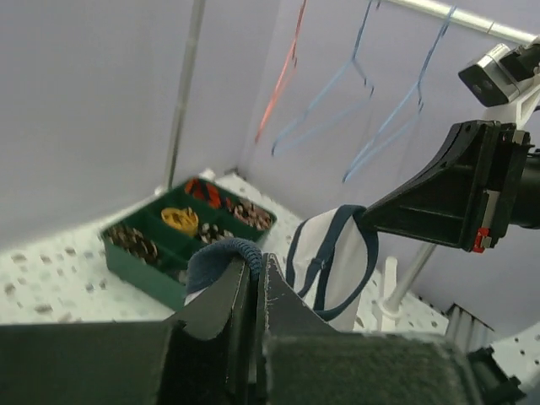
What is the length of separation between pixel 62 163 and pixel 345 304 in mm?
580

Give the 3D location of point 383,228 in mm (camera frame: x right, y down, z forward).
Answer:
(95, 20, 288)

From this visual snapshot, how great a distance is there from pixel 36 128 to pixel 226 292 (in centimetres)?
60.8

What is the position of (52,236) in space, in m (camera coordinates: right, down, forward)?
(-0.435, 0.061, 0.635)

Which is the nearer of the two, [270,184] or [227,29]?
[227,29]

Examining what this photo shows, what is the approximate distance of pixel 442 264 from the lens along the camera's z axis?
798 millimetres

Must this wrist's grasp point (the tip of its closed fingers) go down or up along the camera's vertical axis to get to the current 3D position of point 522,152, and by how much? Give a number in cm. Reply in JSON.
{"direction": "up", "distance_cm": 6.2}

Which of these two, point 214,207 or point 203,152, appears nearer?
point 214,207

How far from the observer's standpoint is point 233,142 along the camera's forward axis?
39.34 inches

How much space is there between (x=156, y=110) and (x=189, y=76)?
4.69 inches

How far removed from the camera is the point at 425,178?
272 mm

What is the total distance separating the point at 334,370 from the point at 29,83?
0.638 metres

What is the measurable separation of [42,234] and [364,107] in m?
0.748

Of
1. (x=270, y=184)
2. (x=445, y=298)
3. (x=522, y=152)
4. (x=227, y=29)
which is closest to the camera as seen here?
(x=522, y=152)

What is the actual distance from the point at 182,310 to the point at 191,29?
0.642 m

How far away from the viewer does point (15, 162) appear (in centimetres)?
54.1

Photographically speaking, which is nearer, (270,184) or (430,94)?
(430,94)

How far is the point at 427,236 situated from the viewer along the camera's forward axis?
0.276 metres

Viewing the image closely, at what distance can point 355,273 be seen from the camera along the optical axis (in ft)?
0.981

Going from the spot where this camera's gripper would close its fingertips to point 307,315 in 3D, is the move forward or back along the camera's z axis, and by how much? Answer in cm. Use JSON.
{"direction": "back", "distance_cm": 6.9}

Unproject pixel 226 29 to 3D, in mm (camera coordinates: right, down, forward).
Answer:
(-111, -401, 743)

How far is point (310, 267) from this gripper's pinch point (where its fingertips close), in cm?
16.2

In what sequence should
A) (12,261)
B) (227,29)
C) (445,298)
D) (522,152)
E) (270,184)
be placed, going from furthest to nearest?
(270,184) > (445,298) > (227,29) > (12,261) > (522,152)

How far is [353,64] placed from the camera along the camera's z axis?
77.9 centimetres

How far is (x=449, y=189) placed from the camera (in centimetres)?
26.1

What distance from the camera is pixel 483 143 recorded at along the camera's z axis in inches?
9.53

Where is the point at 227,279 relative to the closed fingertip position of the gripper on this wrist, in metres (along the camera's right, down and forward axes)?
(-0.007, 0.000, -0.042)
